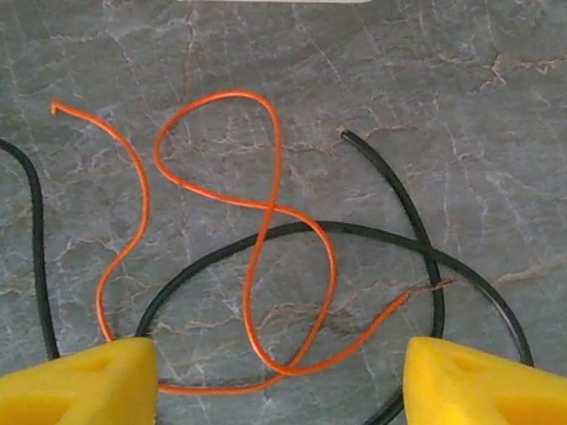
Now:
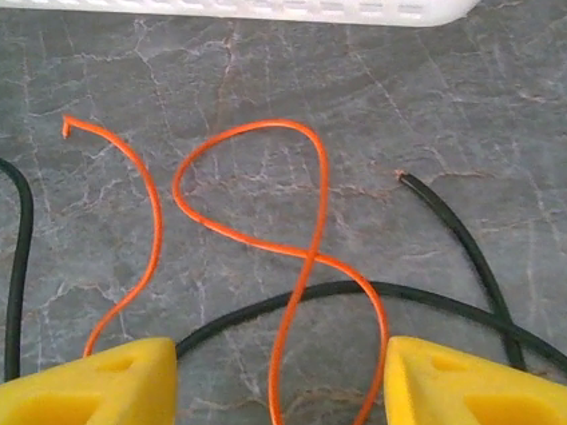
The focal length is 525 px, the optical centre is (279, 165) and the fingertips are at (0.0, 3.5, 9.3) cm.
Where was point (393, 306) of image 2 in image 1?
[339, 239]
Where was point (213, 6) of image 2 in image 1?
out of view
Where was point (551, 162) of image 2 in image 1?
[464, 114]
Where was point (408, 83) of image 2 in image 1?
[347, 51]
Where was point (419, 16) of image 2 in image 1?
out of view
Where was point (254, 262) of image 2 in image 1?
[227, 211]
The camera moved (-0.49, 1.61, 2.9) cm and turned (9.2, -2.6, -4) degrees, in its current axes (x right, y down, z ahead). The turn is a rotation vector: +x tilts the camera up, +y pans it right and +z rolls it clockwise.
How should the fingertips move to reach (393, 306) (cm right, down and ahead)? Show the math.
In image 1: (339, 239)
Lens distortion: small
With the camera's turn undone = (339, 239) rotated by (-9.2, 2.6, 4) degrees = (357, 334)
Shift in x = 357 - 393 = -36 px
Pixels from centre = 357 - 279 = 78 px
Depth = (focal length * move right - pixels from centre * move ahead) / shift = (525 * (-0.49) - 78 * 2.9) / (-36) = (-257.25 - 226.2) / (-36) = -483.45 / (-36) = 13.4 cm
Right of the camera = (x - centre x) * depth / focal length = (393 - 279) * 13.4 / 525 = 2.9 cm
Down from the camera = (y - centre y) * depth / focal length = (306 - 165) * 13.4 / 525 = 3.6 cm
Offset = (right, down, depth) - fingertips = (2.9, 3.6, 13.4) - (0.0, 3.5, 9.3) = (2.9, 0.1, 4.1) cm
Between the fingers? no
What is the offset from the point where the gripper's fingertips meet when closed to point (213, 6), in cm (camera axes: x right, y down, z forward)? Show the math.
In image 1: out of view, so can't triangulate
Depth by eye: about 15.2 cm
Right of the camera = (x - centre x) * depth / focal length = (213 - 279) * 15.2 / 525 = -1.9 cm
Down from the camera = (y - centre y) * depth / focal length = (6 - 165) * 15.2 / 525 = -4.6 cm
Offset = (right, down, depth) - fingertips = (-1.9, -4.6, 15.2) - (0.0, 3.5, 9.3) = (-1.9, -8.1, 5.9) cm
Between the fingers? no
